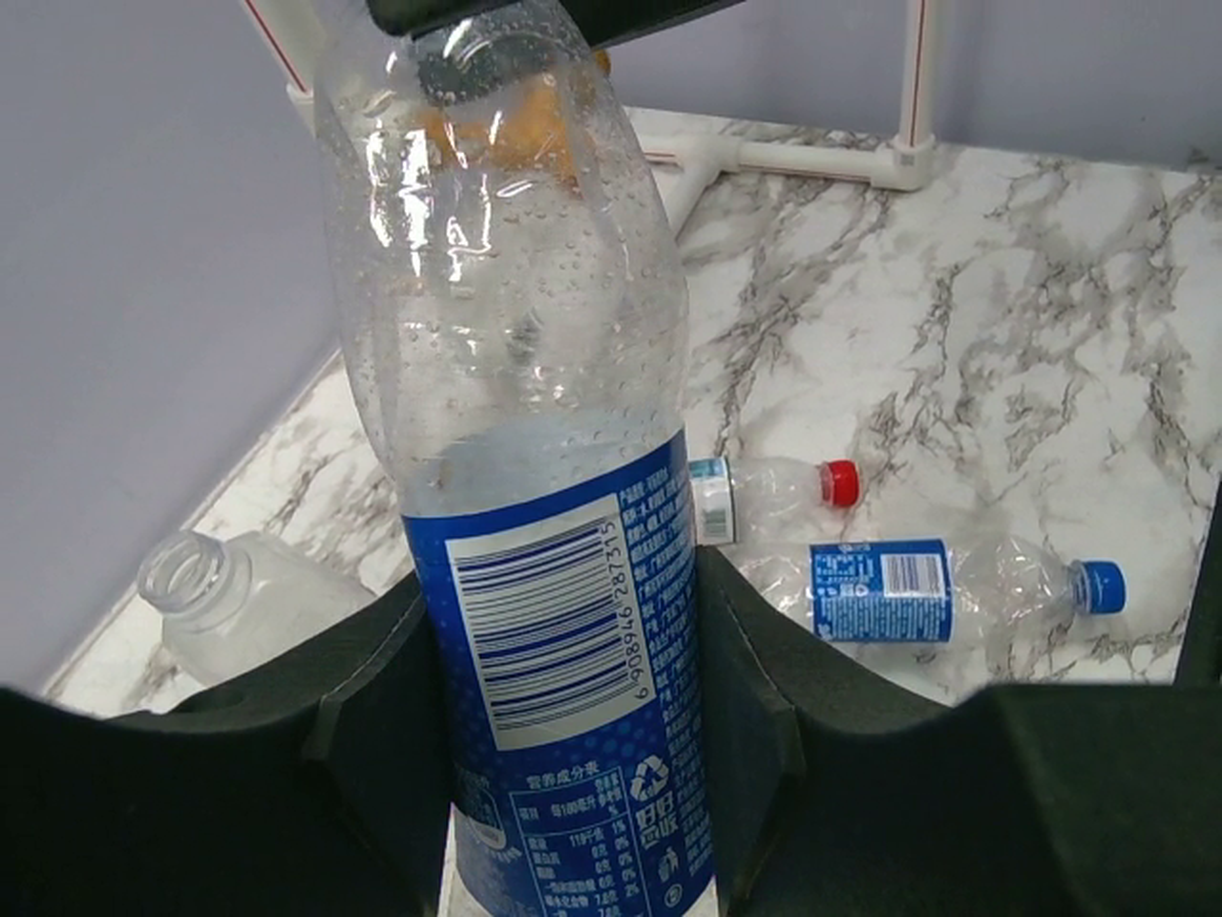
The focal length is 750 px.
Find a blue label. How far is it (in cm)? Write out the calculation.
Pixel: (558, 593)
Opposite edges: (450, 709), (695, 671)
Apparent span = sqrt((695 - 450)^2 + (709 - 671)^2) = 248 px
Real span ≈ 3.8 cm
Distance from the camera = focal length * real span / apparent span = 750 * 3.8 / 248 = 11.5 cm
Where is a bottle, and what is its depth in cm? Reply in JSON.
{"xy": [510, 287], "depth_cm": 10.0}
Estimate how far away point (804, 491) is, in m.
0.524
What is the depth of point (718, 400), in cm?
59.8
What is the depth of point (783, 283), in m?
0.650
